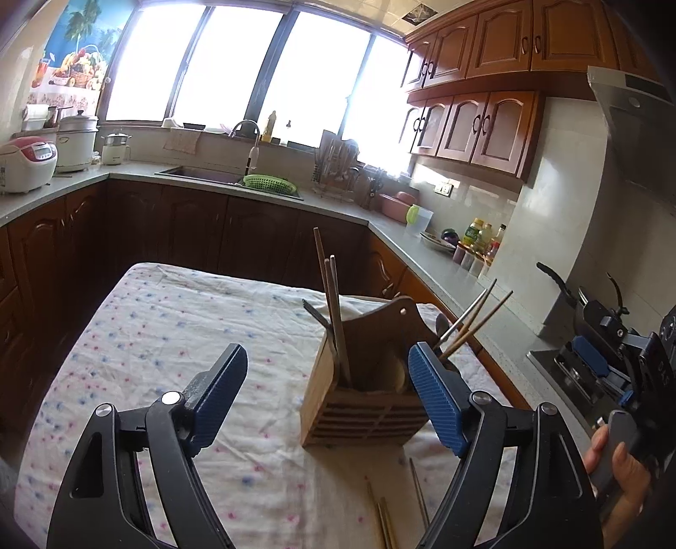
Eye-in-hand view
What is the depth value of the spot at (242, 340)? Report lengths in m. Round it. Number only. 0.4
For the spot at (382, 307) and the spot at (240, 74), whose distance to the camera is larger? spot at (240, 74)
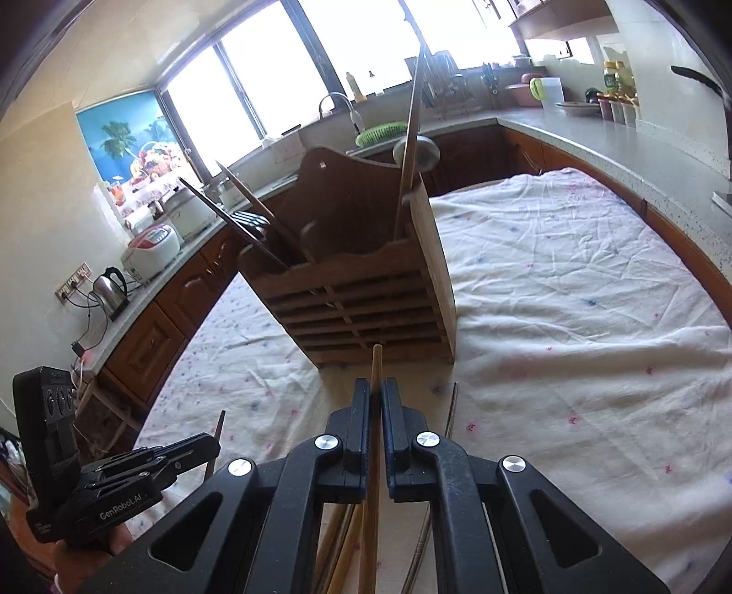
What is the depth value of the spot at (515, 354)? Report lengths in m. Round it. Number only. 0.2
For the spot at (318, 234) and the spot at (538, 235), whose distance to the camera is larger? spot at (538, 235)
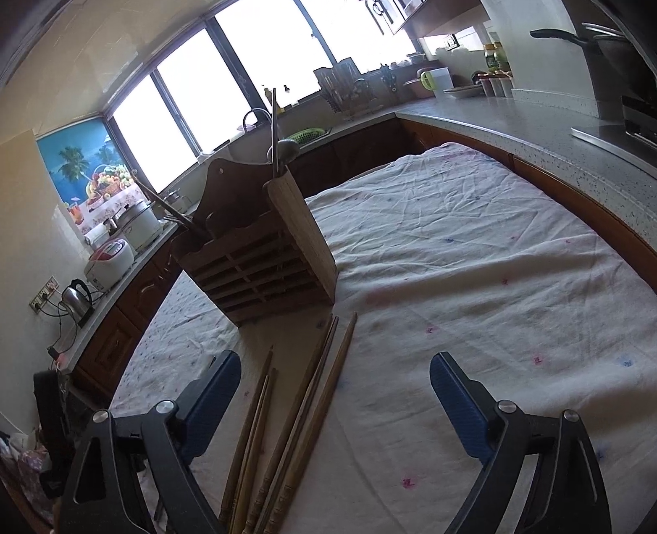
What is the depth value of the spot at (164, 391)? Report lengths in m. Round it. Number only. 0.3
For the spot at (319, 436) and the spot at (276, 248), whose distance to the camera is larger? spot at (276, 248)
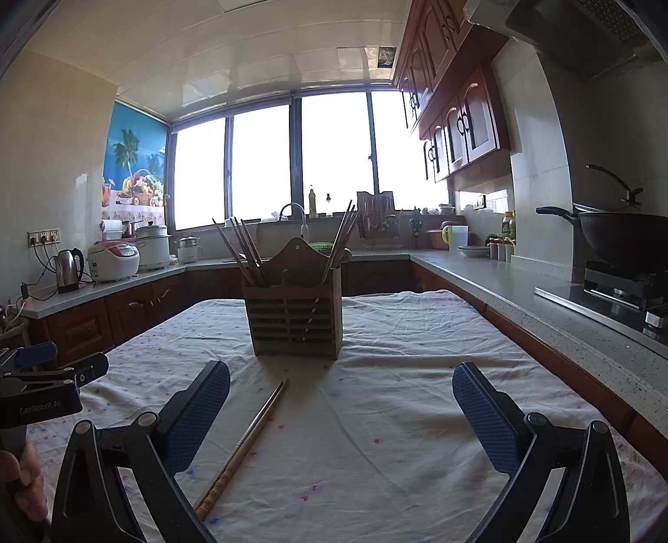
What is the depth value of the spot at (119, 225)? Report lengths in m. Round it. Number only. 1.5
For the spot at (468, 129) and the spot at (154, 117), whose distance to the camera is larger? spot at (154, 117)
